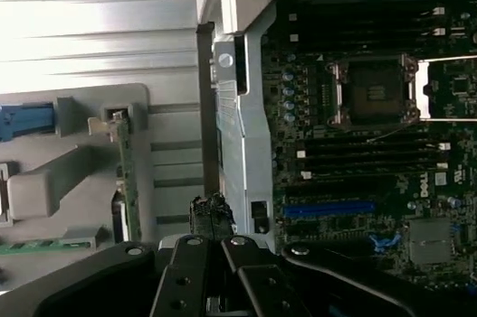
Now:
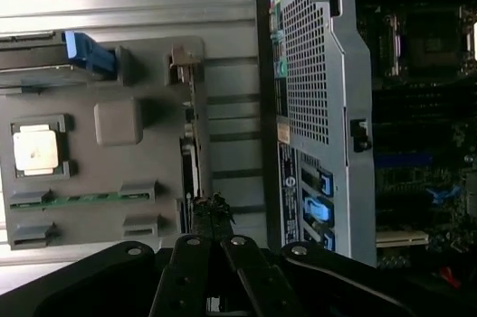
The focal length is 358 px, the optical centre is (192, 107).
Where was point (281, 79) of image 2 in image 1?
[220, 130]
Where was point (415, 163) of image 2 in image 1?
[358, 210]
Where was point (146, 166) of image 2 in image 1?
[91, 212]
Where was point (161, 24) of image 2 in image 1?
[106, 72]
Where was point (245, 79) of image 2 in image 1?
[192, 126]
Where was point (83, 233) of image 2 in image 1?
[29, 278]
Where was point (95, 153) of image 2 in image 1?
hidden
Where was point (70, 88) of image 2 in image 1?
hidden
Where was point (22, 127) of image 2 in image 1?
out of view
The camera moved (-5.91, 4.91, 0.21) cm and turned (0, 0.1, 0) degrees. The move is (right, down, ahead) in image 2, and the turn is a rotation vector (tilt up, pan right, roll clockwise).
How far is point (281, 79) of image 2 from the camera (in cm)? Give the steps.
In image 1: (220, 130)
Lens distortion: small
With the camera's turn undone = (220, 130) rotated by (0, -0.1, 0) degrees = (219, 130)
Parallax in x = 219 − 281 = -62 px
Pixels from centre = 219 − 192 = 27 px
Depth = (focal length × move right − pixels from centre × move ahead) ÷ parallax = (358 × (-5.91) − 27 × 0.21) ÷ (-62) = (-2115.78 − 5.67) ÷ (-62) = -2121.45 ÷ (-62) = 34.2 cm
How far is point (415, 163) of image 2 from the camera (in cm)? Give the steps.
In image 1: (358, 210)
Lens distortion: small
With the camera's turn undone = (358, 210) rotated by (0, -0.1, 0) degrees = (357, 210)
Parallax in x = 357 − 415 = -58 px
Pixels from centre = 357 − 192 = 165 px
Depth = (focal length × move right − pixels from centre × move ahead) ÷ parallax = (358 × (-5.91) − 165 × 0.21) ÷ (-58) = (-2115.78 − 34.65) ÷ (-58) = -2150.43 ÷ (-58) = 37.1 cm
